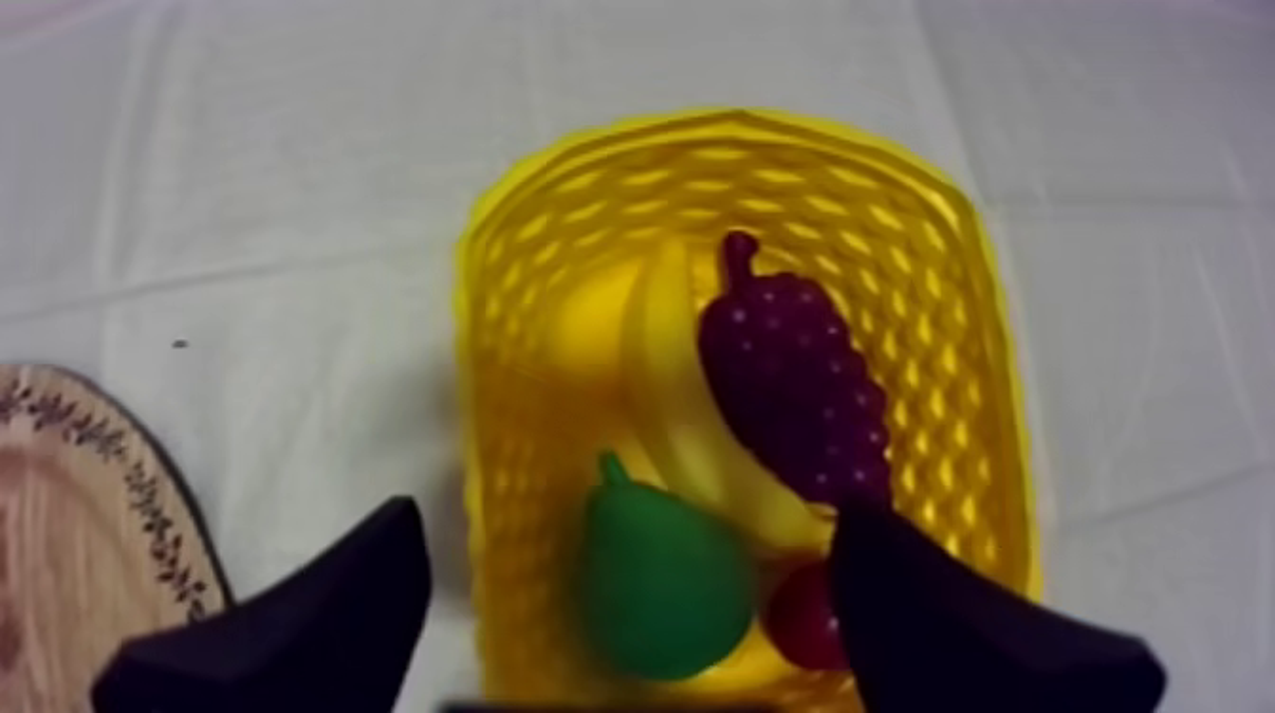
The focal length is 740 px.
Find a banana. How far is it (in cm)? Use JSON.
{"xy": [710, 471], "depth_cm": 29.7}
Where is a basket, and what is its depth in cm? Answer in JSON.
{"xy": [860, 219], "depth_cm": 28.3}
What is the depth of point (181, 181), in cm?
31.7
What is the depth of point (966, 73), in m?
0.38
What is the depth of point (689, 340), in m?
0.30
